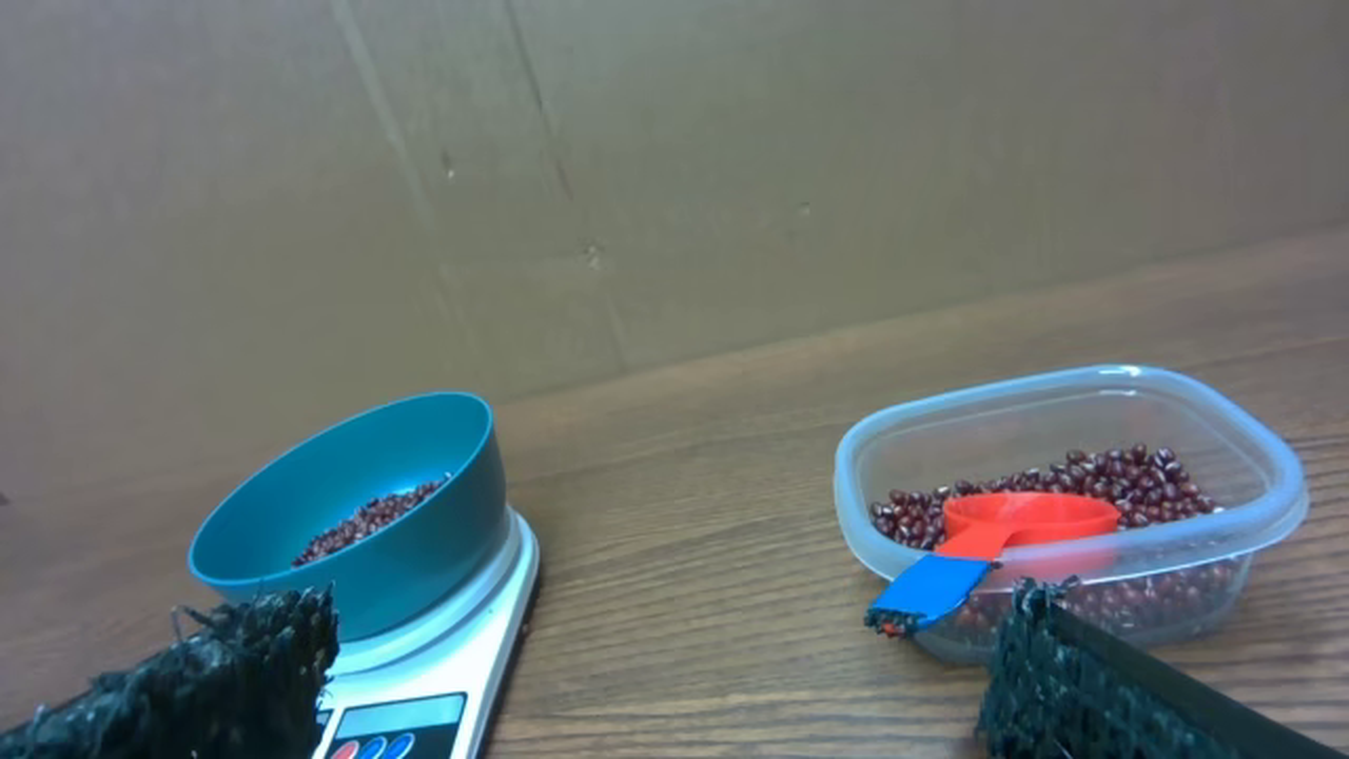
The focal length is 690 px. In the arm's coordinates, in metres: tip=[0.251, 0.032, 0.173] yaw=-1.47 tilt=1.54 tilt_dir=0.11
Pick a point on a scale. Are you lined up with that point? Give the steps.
Scale: pixel (409, 698)
Where the gripper would land if lowered straight down: below the picture
Gap right in the picture ~ -0.177 m
Gap up in the picture ~ 0.153 m
Picture right, in the arm's axes = (cos(yaw), sin(yaw)) = (cos(-1.47), sin(-1.47)) = (0.101, -0.995)
Picture up, in the arm's axes = (-sin(yaw), cos(yaw)) = (0.995, 0.101)
Move = gap right * picture right + gap up * picture up = -0.177 * (0.101, -0.995) + 0.153 * (0.995, 0.101) = (0.134, 0.192) m
Target = tip + move = (0.251, 0.032) + (0.134, 0.192) = (0.385, 0.224) m
Distance to move = sqrt(0.134**2 + 0.192**2) = 0.234 m
Lined up (within 0.02 m)? 0.234 >= 0.02, so no
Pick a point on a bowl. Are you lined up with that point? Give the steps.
Bowl: pixel (424, 439)
Where the gripper would land if lowered straight down: below the picture
Gap right in the picture ~ -0.199 m
Gap up in the picture ~ 0.313 m
Picture right, in the arm's axes = (cos(yaw), sin(yaw)) = (cos(-1.47), sin(-1.47)) = (0.101, -0.995)
Picture up, in the arm's axes = (-sin(yaw), cos(yaw)) = (0.995, 0.101)
Move = gap right * picture right + gap up * picture up = -0.199 * (0.101, -0.995) + 0.313 * (0.995, 0.101) = (0.291, 0.230) m
Target = tip + move = (0.251, 0.032) + (0.291, 0.230) = (0.542, 0.262) m
Distance to move = sqrt(0.291**2 + 0.230**2) = 0.371 m
Lined up (within 0.02 m)? 0.371 >= 0.02, so no
